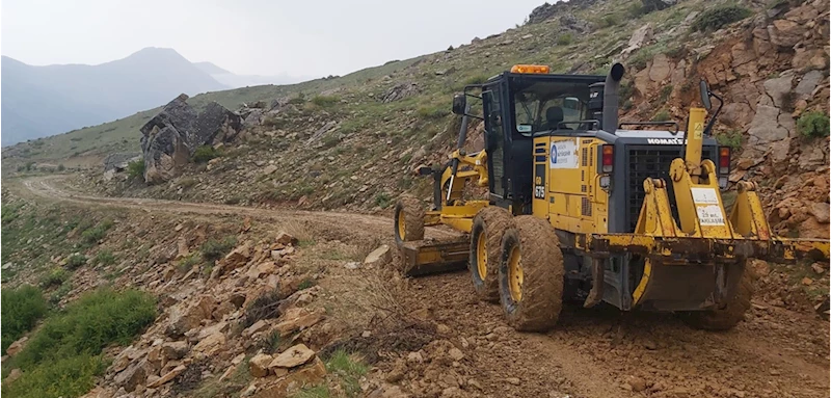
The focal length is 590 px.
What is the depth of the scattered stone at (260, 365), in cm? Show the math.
Endpoints: (248, 361), (272, 361)
Real size ~ 23.5 cm
Size in pixels = 272 - 248 = 24 px
Depth = focal length * real size / size in pixels = 590 * 23.5 / 24 = 577.7 cm
